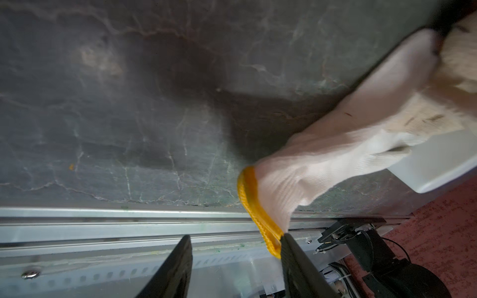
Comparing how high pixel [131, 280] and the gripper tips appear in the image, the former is lower.
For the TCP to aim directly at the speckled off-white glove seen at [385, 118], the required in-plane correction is 9cm right and 6cm up.
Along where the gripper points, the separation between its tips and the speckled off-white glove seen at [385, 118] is 3cm.
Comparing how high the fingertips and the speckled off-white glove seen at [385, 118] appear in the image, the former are lower.
